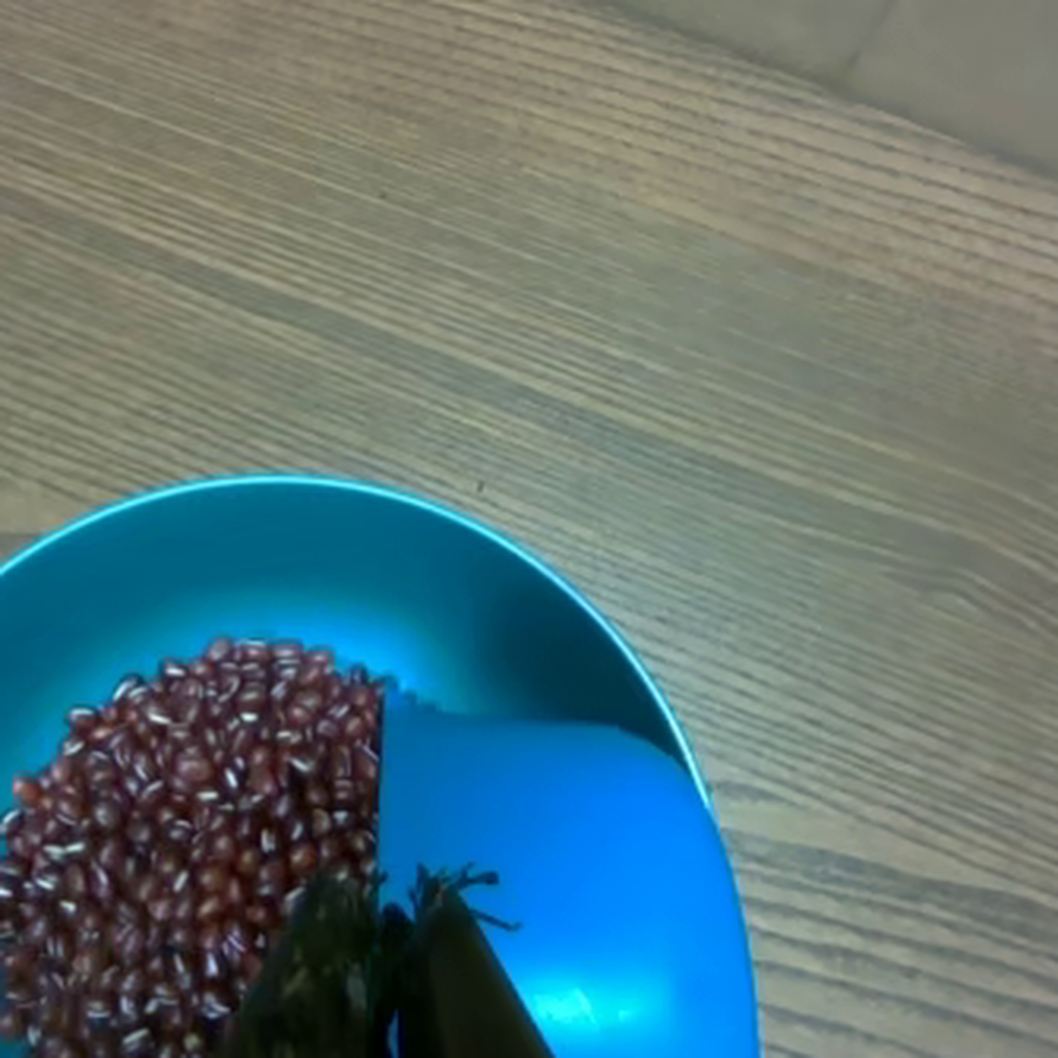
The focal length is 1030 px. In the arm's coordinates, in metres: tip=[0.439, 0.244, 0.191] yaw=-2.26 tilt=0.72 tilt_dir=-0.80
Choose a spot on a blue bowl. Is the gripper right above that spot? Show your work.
Blue bowl: pixel (348, 566)
Where the gripper would land: (342, 890)
Error right in the picture ≈ -0.002 m
Error up in the picture ≈ 0.071 m
Picture right, in the arm's axes = (cos(yaw), sin(yaw)) = (cos(-2.26), sin(-2.26)) = (-0.636, -0.772)
Picture up, in the arm's axes = (-sin(yaw), cos(yaw)) = (0.772, -0.636)
Move = error right · picture right + error up · picture up = -0.002 · (-0.636, -0.772) + 0.071 · (0.772, -0.636) = (0.056, -0.044) m
Target = tip + move = (0.439, 0.244) + (0.056, -0.044) = (0.495, 0.200) m
Length of the move = √(0.056² + (-0.044)²) = 0.071 m
Lined up (within 0.02 m)? 0.071 ≥ 0.02, so no
